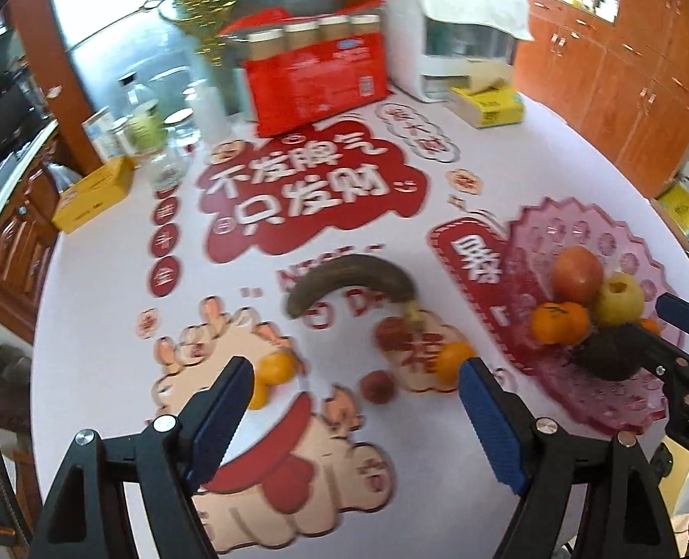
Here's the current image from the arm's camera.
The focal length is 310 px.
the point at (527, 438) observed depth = 6 centimeters
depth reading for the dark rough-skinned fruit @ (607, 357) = 22 centimeters
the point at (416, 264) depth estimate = 34 centimeters
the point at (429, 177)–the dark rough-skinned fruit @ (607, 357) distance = 33 centimeters
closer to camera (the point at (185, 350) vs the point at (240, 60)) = the point at (185, 350)
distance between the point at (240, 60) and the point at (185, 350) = 44 centimeters
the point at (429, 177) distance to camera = 42 centimeters
